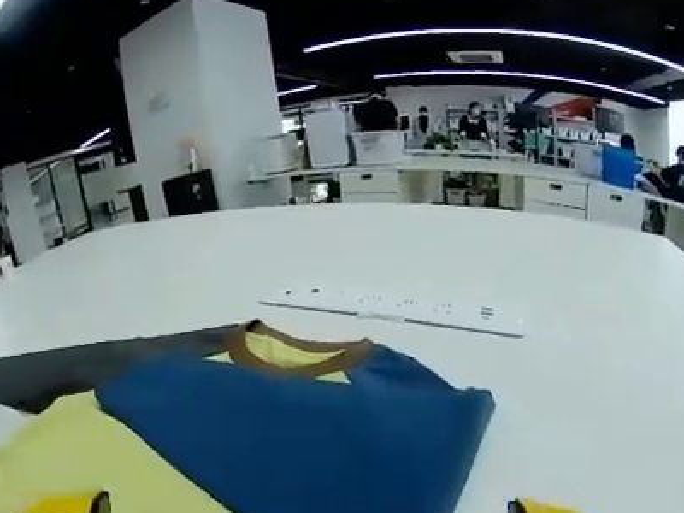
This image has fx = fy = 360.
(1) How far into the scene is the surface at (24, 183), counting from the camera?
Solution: 394.7 centimetres
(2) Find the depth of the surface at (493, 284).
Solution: 41.9 centimetres
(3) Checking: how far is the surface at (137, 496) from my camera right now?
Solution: 15.4 centimetres
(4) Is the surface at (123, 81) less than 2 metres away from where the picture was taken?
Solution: no
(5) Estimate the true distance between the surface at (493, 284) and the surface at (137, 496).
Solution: 42.2 centimetres
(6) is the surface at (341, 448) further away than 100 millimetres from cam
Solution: yes
